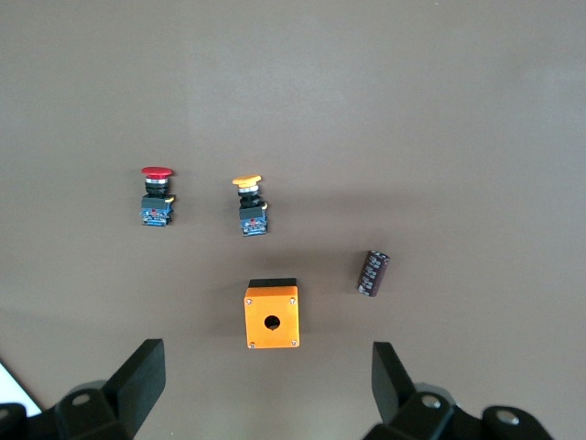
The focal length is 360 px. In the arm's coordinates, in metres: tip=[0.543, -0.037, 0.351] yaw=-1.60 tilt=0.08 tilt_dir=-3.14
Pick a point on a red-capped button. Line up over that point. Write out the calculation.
Red-capped button: at (153, 171)
Where the gripper would land: (284, 214)
Gap right in the image ≈ -0.172 m
Gap up in the image ≈ 0.065 m
Image right, in the arm's axes = (cos(yaw), sin(yaw)) = (cos(-1.60), sin(-1.60)) = (-0.029, -1.000)
Image up, in the arm's axes = (-sin(yaw), cos(yaw)) = (1.000, -0.029)
Move = gap right · image right + gap up · image up = -0.172 · (-0.029, -1.000) + 0.065 · (1.000, -0.029) = (0.070, 0.170) m
Goal = tip + move = (0.543, -0.037) + (0.070, 0.170) = (0.613, 0.133) m
Distance to move = √(0.070² + 0.170²) = 0.184 m
Lined up to begin with (within 0.02 m)? 0.184 ≥ 0.02, so no
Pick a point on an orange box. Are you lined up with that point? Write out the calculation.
Orange box: at (271, 300)
Where the gripper would land: (284, 214)
Gap right in the image ≈ -0.019 m
Gap up in the image ≈ -0.108 m
Image right, in the arm's axes = (cos(yaw), sin(yaw)) = (cos(-1.60), sin(-1.60)) = (-0.029, -1.000)
Image up, in the arm's axes = (-sin(yaw), cos(yaw)) = (1.000, -0.029)
Move = gap right · image right + gap up · image up = -0.019 · (-0.029, -1.000) + (-0.108) · (1.000, -0.029) = (-0.107, 0.022) m
Goal = tip + move = (0.543, -0.037) + (-0.107, 0.022) = (0.436, -0.015) m
Distance to move = √((-0.107)² + 0.022²) = 0.109 m
Lined up (within 0.02 m)? 0.109 ≥ 0.02, so no
